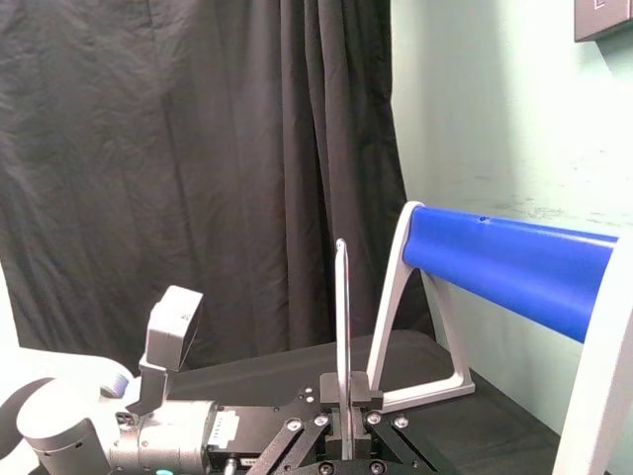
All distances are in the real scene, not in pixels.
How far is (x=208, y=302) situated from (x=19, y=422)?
3.064 ft

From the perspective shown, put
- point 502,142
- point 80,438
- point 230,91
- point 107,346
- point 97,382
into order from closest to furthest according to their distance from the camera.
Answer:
point 80,438 → point 97,382 → point 502,142 → point 230,91 → point 107,346

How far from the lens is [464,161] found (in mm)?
1001

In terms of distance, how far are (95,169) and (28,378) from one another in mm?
1041

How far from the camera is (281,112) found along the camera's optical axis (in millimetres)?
1030

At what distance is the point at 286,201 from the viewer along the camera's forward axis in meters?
1.024

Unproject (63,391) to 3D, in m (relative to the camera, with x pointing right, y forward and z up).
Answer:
(-0.219, 0.330, -0.126)

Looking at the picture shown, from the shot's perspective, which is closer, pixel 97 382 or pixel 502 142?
pixel 97 382

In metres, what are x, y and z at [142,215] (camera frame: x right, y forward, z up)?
(-0.557, 1.218, 0.090)

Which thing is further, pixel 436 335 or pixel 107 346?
pixel 107 346

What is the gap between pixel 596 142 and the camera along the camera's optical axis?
63.8 centimetres

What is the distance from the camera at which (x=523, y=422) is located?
0.476 meters

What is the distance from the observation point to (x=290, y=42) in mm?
950

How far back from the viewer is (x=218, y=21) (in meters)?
1.086

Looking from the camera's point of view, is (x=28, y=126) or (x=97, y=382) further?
(x=28, y=126)

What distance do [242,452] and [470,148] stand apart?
2.922ft

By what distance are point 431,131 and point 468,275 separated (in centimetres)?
86.7

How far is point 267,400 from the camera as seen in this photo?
586mm

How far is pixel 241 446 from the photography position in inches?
12.25

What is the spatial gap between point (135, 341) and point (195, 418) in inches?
44.28

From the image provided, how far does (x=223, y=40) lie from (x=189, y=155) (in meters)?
0.341

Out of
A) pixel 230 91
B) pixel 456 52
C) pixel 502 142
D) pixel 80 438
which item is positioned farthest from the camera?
pixel 230 91

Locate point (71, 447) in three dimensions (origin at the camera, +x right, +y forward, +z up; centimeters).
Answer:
(-19.7, 30.5, -16.2)
